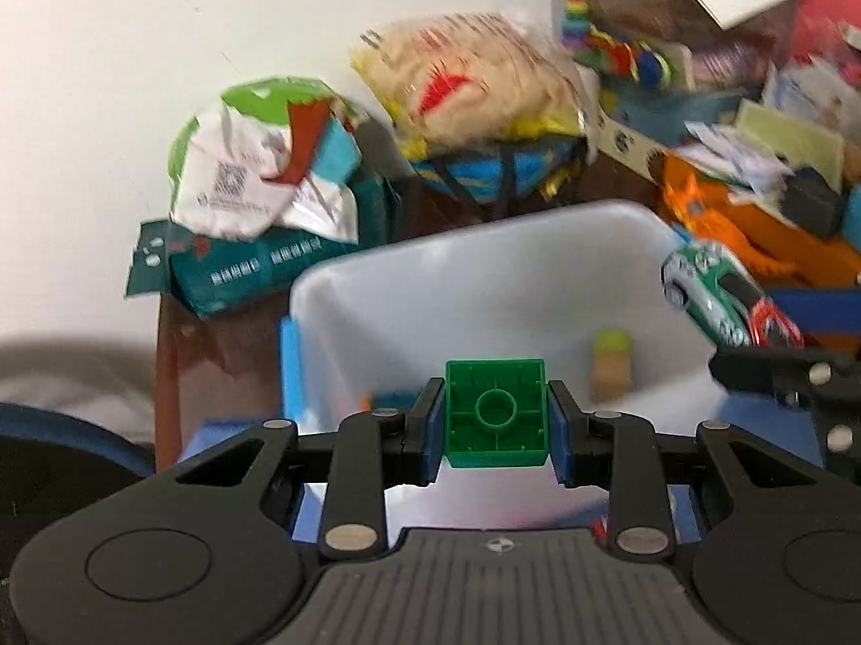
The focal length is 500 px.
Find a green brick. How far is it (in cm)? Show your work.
Position in the image: (496, 415)
Endpoints: (494, 360), (496, 468)
Size in the image = √((496 - 494)² + (468 - 360)²) = 108 px
Actual size ≈ 3.1 cm
Distance = focal length · actual size / size in the image = 500 · 3.1 / 108 = 14.4 cm
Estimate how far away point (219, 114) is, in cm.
38.7
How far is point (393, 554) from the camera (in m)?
0.06
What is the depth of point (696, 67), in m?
0.55
